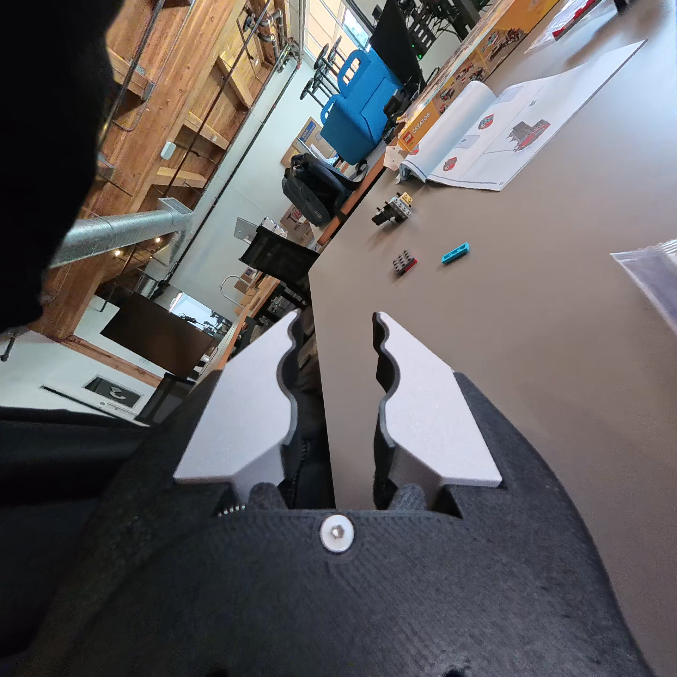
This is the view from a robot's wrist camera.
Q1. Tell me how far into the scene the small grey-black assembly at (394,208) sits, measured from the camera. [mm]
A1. about 396 millimeters

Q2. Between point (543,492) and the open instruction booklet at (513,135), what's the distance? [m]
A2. about 0.35 meters

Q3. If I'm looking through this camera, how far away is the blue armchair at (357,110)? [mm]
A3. about 1316 millimeters

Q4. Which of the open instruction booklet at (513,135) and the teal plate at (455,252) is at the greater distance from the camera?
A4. the open instruction booklet

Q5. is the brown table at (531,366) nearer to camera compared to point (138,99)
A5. yep

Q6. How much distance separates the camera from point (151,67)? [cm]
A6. about 357 centimeters

